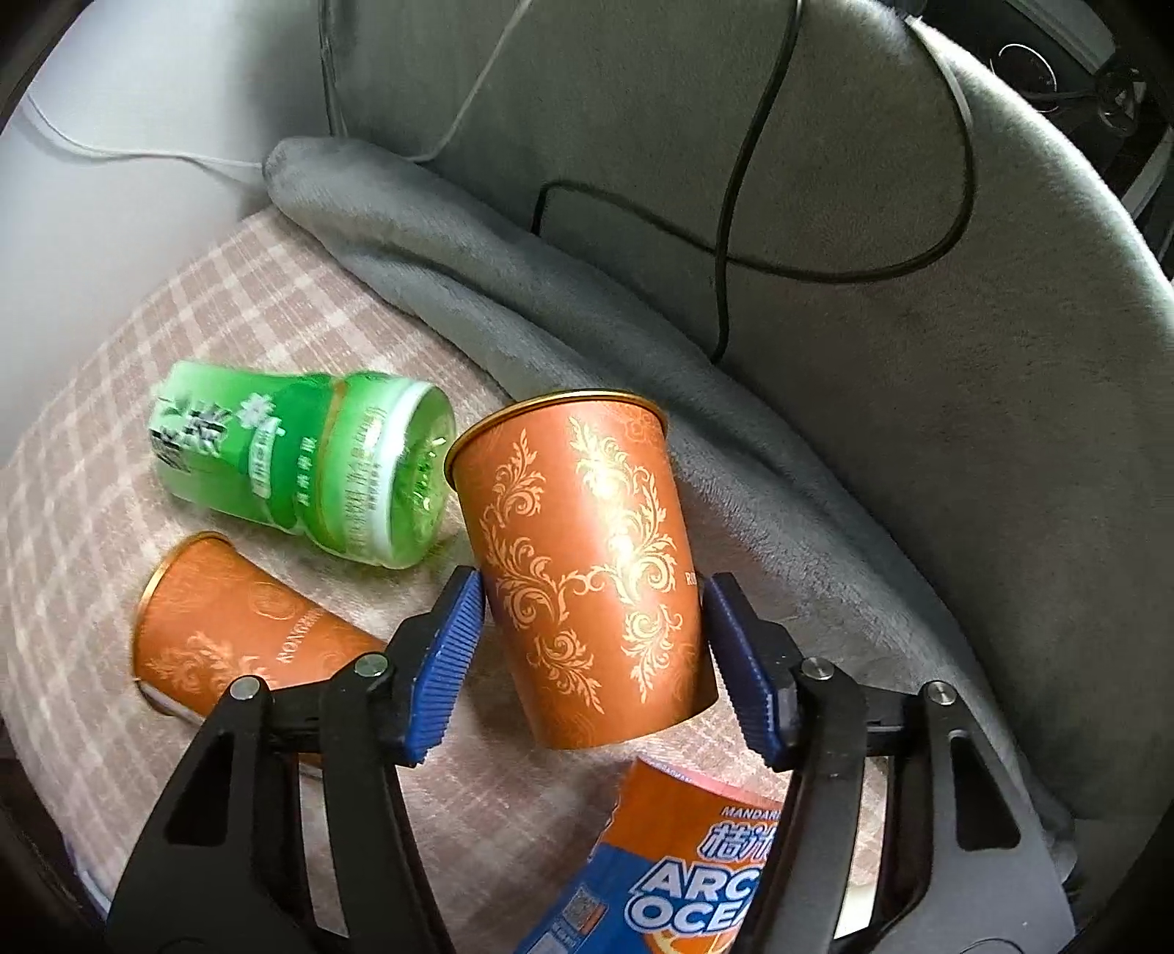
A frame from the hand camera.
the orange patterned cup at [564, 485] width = 5 cm
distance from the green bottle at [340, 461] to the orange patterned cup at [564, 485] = 6 cm
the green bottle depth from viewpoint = 11 cm
